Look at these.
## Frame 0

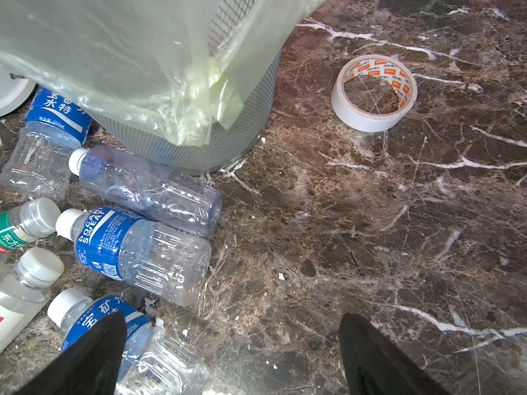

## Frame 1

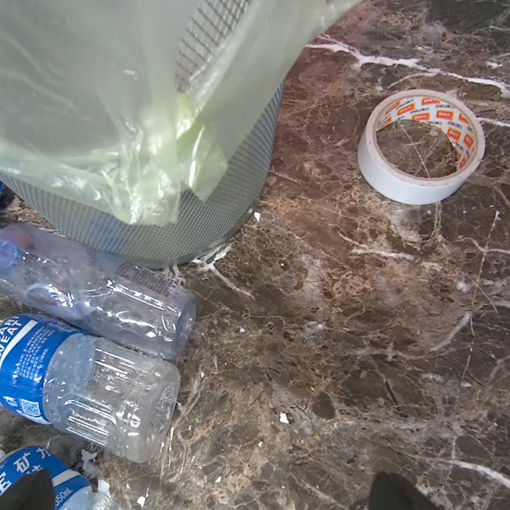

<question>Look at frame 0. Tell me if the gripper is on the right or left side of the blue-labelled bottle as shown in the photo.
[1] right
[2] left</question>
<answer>[1]</answer>
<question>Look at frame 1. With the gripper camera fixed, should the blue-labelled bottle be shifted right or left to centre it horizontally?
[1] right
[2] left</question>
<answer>[1]</answer>
